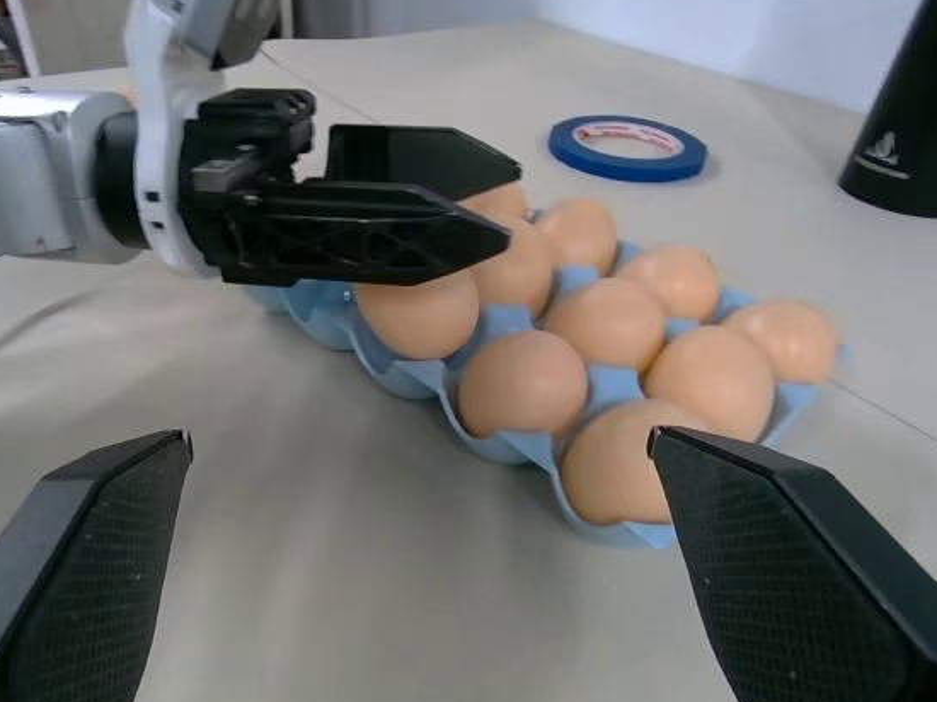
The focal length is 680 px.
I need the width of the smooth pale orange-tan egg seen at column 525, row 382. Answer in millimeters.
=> 43 mm.
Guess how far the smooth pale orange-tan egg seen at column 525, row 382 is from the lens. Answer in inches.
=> 8.8 in.
